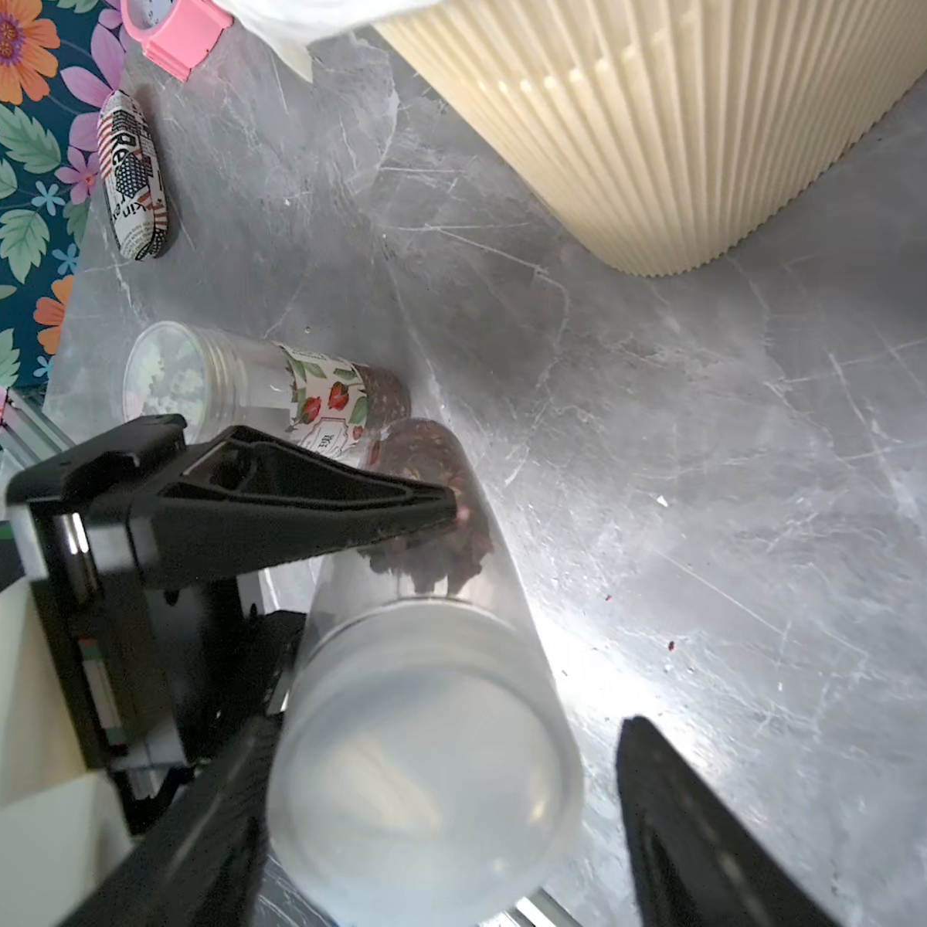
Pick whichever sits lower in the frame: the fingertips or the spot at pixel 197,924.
The spot at pixel 197,924
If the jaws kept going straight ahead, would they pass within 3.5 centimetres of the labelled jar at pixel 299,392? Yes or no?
No
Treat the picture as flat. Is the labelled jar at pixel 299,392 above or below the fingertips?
Above
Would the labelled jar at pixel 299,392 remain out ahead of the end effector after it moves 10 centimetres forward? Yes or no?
Yes
